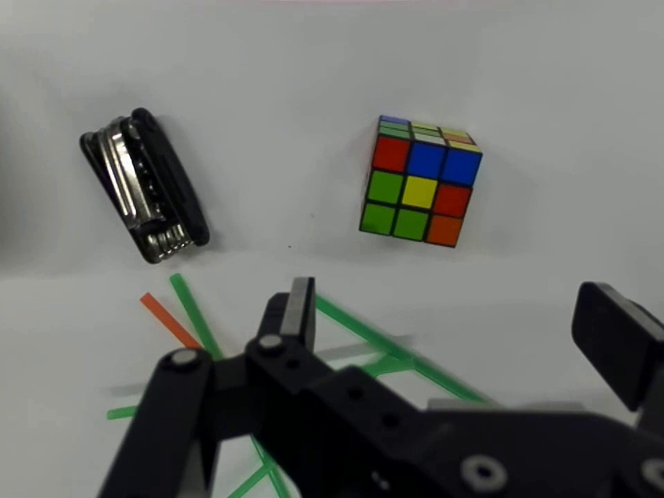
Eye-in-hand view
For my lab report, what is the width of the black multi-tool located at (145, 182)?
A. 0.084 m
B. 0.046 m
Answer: B.
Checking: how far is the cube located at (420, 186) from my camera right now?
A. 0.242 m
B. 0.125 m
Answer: A.
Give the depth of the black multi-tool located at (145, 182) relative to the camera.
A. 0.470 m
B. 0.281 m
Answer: B.
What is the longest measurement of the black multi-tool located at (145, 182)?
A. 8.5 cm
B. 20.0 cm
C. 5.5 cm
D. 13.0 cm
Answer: A.
